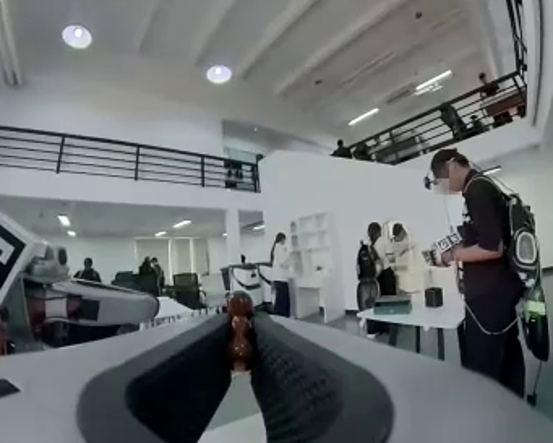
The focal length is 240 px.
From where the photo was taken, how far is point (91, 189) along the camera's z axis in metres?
3.76

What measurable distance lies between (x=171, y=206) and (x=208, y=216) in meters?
1.11

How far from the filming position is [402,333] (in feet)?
10.01

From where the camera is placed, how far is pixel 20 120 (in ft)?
9.92

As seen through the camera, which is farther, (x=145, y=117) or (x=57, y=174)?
(x=145, y=117)

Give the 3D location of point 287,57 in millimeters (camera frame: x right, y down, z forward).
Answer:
(415, -4421, 5826)

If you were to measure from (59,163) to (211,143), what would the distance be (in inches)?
139.04

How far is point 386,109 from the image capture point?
795.4 centimetres

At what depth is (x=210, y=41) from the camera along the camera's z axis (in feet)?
15.86

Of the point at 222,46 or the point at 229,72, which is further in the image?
the point at 222,46

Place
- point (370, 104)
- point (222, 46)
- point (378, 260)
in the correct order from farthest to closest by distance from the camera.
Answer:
point (370, 104) > point (222, 46) > point (378, 260)

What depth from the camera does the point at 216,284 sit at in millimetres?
4925

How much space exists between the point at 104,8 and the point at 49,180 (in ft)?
12.02

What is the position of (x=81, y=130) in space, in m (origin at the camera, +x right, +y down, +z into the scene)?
(-3.953, -1.810, 3.848)

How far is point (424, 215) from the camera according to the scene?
3.43 meters

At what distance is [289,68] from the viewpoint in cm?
624.3

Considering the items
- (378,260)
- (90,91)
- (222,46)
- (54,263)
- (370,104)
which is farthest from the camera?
(370,104)

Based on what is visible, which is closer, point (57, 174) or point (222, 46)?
point (57, 174)

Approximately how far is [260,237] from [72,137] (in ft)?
18.72

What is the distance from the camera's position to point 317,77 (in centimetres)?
662.1

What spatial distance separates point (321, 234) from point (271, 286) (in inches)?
55.38

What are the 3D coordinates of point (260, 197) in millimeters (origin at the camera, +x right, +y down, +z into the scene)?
(-404, -611, 6152)

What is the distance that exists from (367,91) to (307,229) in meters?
5.61
